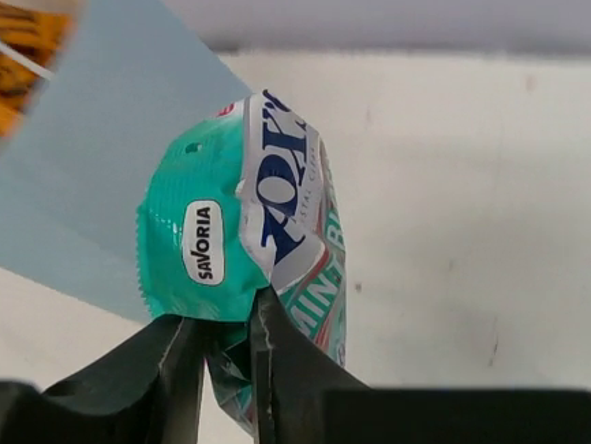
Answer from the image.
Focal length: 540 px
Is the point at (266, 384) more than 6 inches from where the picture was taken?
no
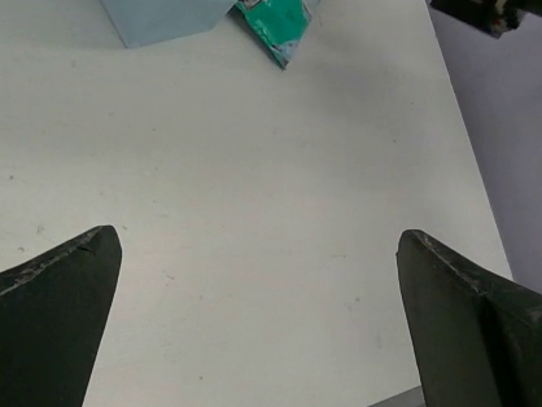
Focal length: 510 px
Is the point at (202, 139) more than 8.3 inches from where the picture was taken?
yes
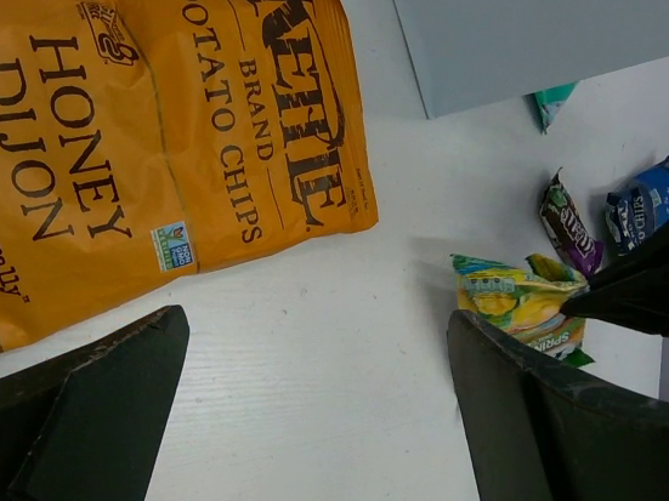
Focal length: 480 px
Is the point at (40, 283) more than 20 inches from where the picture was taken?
no
